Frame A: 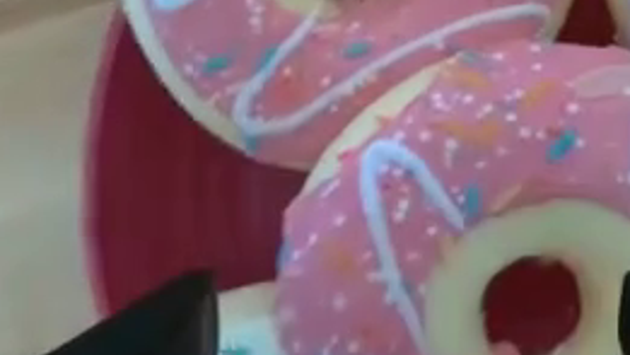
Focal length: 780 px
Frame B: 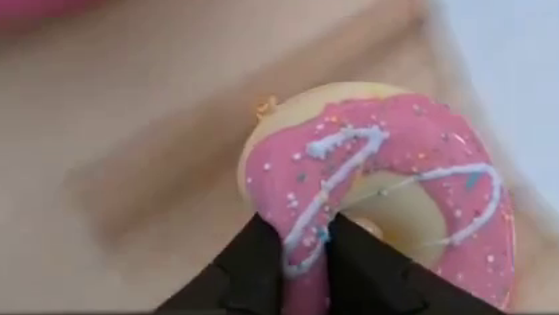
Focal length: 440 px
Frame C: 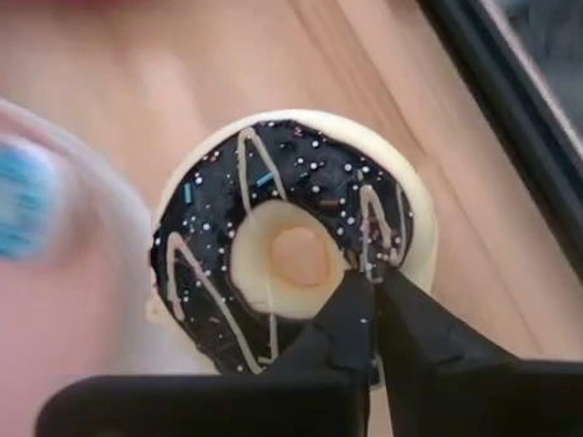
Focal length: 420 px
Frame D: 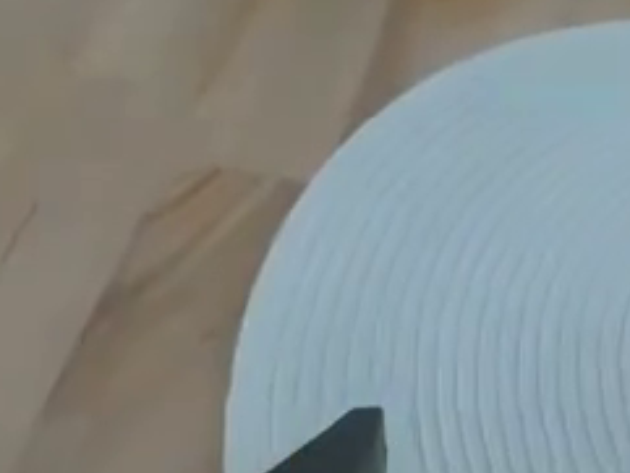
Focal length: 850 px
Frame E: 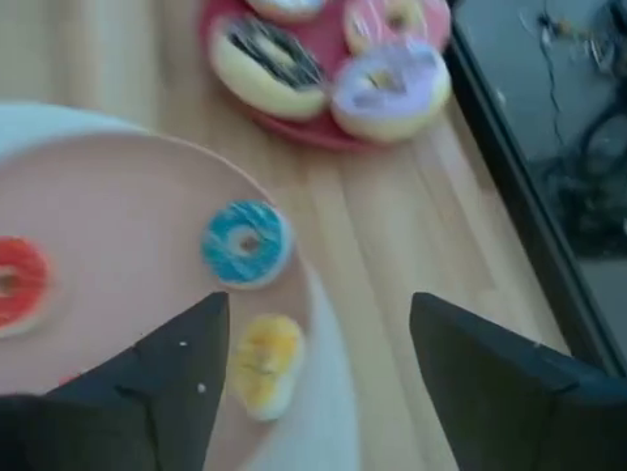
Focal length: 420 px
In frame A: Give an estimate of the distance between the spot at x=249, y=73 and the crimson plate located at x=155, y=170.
4.2 centimeters

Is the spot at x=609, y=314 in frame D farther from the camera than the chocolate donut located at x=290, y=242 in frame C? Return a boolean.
true

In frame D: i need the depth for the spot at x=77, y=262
23.7 centimeters

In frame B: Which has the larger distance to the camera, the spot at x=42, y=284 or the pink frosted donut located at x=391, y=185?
the spot at x=42, y=284

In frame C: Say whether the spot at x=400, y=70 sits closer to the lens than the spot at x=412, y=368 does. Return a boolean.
false

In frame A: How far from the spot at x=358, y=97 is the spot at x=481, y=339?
4.4 centimeters

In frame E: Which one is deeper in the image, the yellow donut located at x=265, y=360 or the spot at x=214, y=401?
the yellow donut located at x=265, y=360

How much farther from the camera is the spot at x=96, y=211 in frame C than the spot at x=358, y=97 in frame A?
4.5 centimeters

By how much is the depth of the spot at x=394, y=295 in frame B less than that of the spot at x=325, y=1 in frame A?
6.4 centimeters

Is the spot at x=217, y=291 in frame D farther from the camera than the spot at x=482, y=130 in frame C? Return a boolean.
true

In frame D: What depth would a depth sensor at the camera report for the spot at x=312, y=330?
21.8 centimeters

